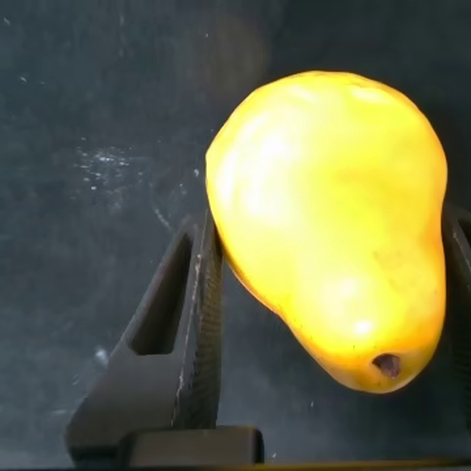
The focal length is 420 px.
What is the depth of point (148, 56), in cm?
13.9
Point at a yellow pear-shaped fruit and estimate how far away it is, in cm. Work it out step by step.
Pixel: (327, 172)
Opposite edges: (218, 229), (440, 233)
Span in the image = √((440 - 218)² + (233 - 229)²) = 222 px
True span ≈ 5.0 cm
Distance = focal length · true span / span in the image = 420 · 5.0 / 222 = 9.5 cm
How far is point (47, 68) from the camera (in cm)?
13.9
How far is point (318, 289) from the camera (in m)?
0.081
